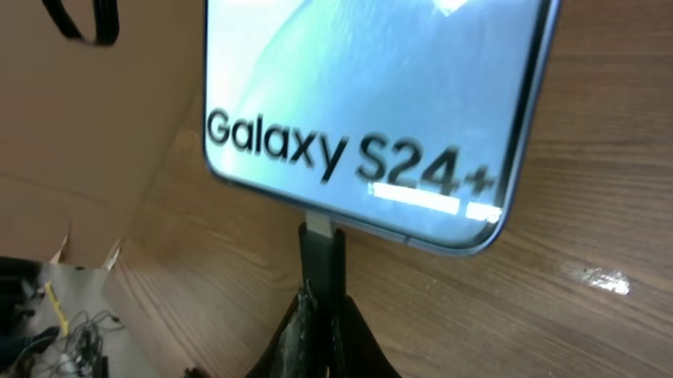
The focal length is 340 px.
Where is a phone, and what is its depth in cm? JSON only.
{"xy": [370, 96], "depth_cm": 6.6}
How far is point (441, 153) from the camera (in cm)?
6.2
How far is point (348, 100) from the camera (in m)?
0.07
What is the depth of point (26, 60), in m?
0.57
